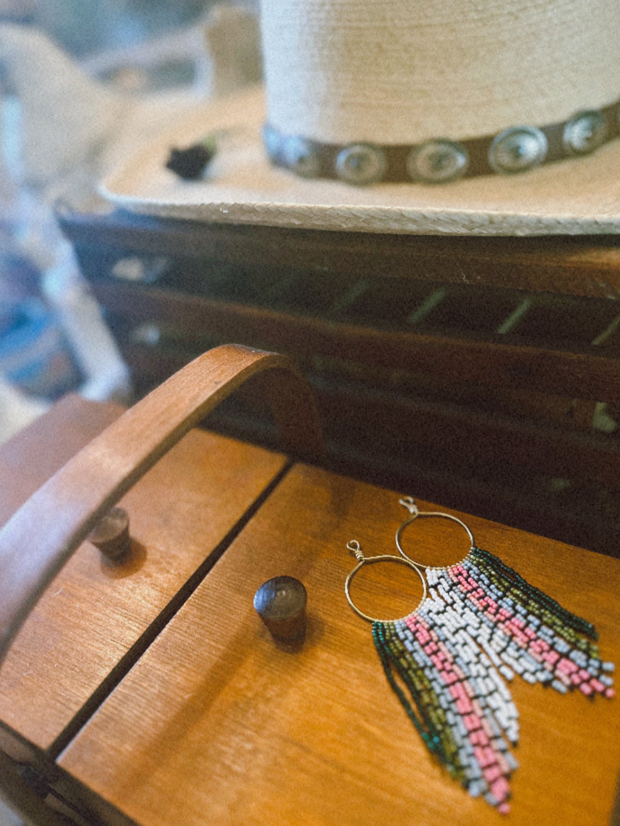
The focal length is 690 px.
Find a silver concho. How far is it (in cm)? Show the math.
Pixel: (517, 149)
Edge pixels: (489, 159), (546, 139)
Size in the image = sqrt((546 - 489)^2 + (159 - 139)^2) = 60 px
Physical size: about 2.8 cm
Distance = focal length * physical size / size in the image = 690 * 2.8 / 60 = 32.2 cm
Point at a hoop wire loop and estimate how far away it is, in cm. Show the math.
Pixel: (371, 562)
Edge pixels: (350, 572), (426, 592)
Size in the image = sqrt((426 - 350)^2 + (592 - 572)^2) = 79 px
Physical size: about 3.3 cm
Distance = focal length * physical size / size in the image = 690 * 3.3 / 79 = 28.8 cm
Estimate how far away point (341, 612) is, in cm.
27.8
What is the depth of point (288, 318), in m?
0.369
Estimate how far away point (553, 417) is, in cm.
34.8
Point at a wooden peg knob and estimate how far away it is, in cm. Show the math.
Pixel: (283, 607)
Edge pixels: (274, 576), (292, 639)
Size in the image = sqrt((292 - 274)^2 + (639 - 576)^2) = 66 px
Physical size: about 2.5 cm
Distance = focal length * physical size / size in the image = 690 * 2.5 / 66 = 26.1 cm
